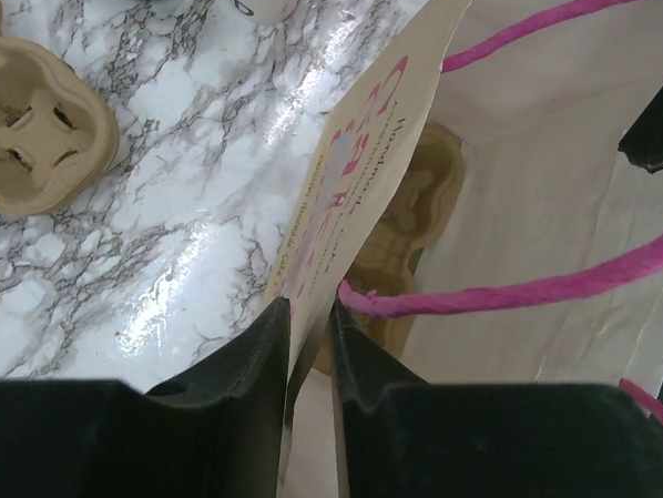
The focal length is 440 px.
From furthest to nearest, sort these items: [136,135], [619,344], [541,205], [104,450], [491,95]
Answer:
[136,135] → [491,95] → [541,205] → [619,344] → [104,450]

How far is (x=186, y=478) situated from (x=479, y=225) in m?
0.29

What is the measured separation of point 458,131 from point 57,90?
0.29 meters

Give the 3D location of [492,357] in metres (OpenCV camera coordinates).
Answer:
(0.095, 0.064, 0.256)

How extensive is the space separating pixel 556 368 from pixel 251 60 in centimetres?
33.3

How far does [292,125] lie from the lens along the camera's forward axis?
38.9 centimetres

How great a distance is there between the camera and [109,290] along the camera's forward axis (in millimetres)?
362

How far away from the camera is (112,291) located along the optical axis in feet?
1.19

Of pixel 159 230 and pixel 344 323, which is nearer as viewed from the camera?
pixel 344 323

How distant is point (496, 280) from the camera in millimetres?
275

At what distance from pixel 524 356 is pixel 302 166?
0.797 feet

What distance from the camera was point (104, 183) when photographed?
1.180 feet

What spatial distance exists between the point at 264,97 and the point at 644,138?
31.0 centimetres

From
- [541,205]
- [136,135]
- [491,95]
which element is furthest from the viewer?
[136,135]

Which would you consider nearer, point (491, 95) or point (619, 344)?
point (619, 344)

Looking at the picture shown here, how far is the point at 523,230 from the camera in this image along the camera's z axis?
26.2 cm

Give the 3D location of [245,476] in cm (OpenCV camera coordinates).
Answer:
(-1.3, 3.5, 6.6)

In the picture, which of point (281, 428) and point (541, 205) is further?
point (541, 205)

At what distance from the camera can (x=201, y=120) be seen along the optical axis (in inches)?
14.70

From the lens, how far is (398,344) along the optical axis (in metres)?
0.34

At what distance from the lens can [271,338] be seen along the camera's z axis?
0.11 metres

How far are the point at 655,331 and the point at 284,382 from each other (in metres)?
0.16

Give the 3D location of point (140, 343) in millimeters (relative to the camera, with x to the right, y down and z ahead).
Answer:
(-164, 81, 368)
